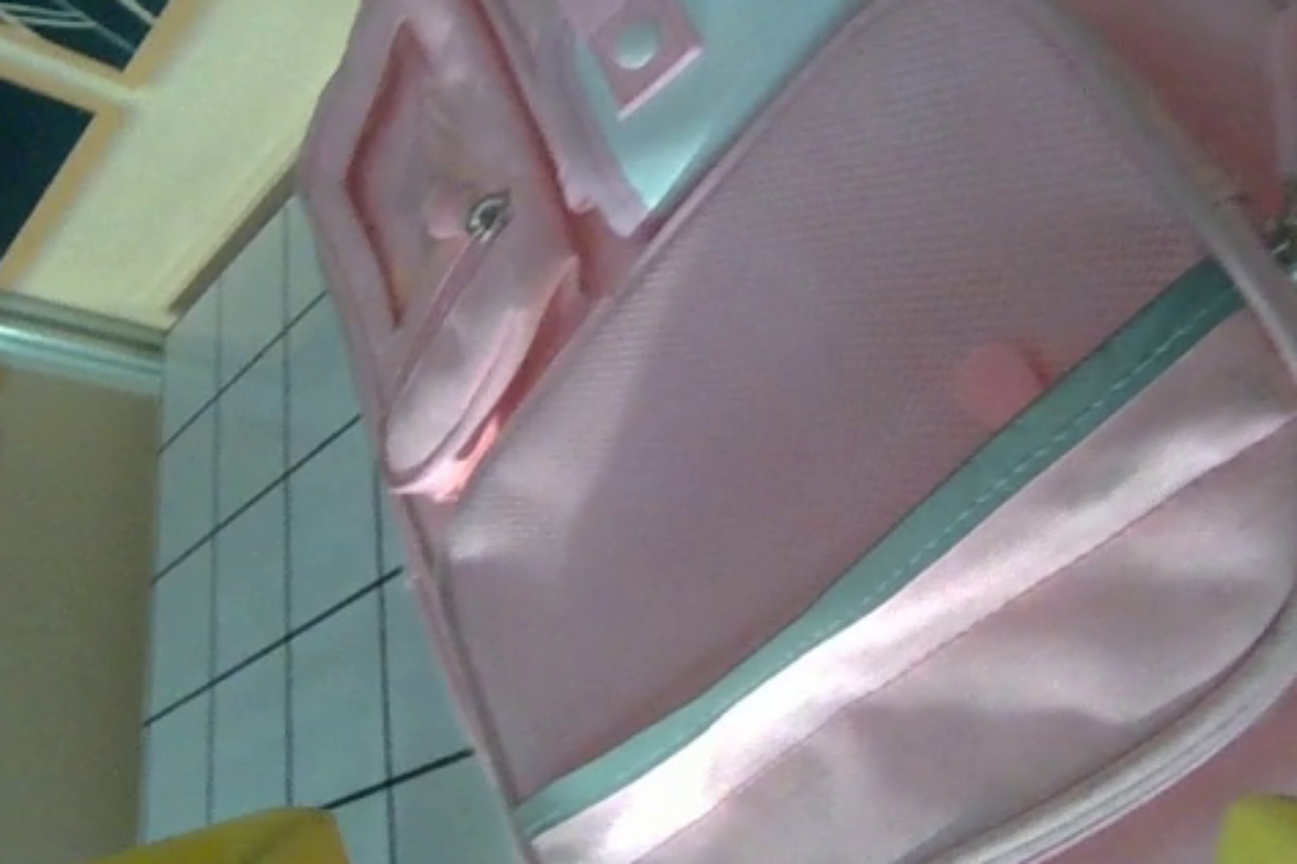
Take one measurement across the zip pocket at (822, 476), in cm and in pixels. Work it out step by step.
True span ≈ 15.2 cm
Edge pixels: (639, 273), (1123, 809)
Span in the image = √((1123 − 639)² + (809 − 273)²) = 722 px
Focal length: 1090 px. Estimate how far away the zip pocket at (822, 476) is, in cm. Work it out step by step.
Depth = focal length × true span ÷ span in the image = 1090 × 15.2 ÷ 722 = 22.9 cm
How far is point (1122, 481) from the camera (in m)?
0.18
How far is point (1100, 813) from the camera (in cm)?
18.5
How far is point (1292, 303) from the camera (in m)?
0.17
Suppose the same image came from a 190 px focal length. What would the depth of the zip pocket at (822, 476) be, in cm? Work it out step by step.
Depth = focal length × true span ÷ span in the image = 190 × 15.2 ÷ 722 = 4.0 cm
